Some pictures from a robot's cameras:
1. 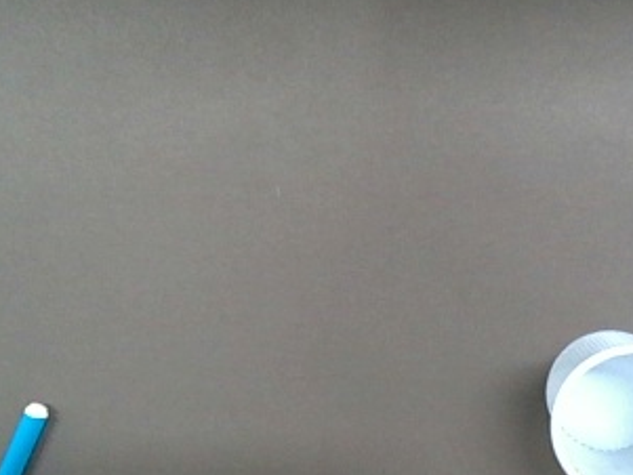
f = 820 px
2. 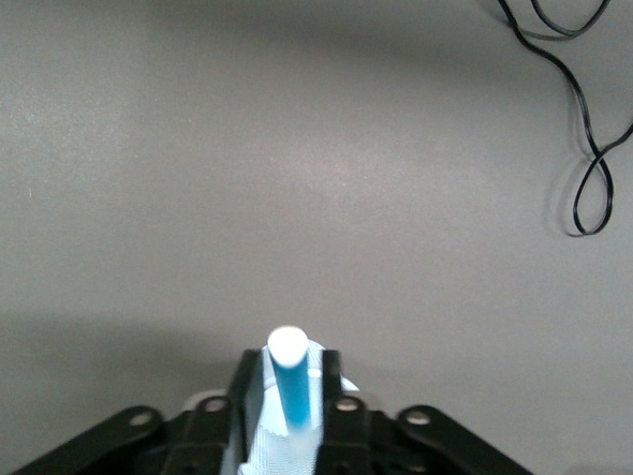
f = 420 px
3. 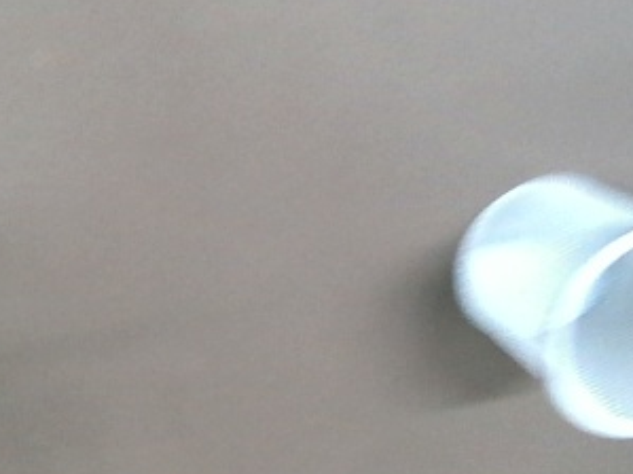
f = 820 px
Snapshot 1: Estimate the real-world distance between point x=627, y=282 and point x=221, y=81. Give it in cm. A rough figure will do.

29 cm

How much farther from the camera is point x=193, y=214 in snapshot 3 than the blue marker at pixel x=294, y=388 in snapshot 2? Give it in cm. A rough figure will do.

22 cm

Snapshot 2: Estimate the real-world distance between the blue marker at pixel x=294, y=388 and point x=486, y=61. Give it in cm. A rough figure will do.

34 cm

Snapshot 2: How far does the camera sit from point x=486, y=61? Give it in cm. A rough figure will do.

37 cm

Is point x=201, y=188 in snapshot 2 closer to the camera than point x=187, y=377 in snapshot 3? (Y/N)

Y

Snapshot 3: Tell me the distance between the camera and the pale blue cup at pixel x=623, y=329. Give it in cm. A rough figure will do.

40 cm

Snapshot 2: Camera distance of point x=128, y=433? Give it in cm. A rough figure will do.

11 cm

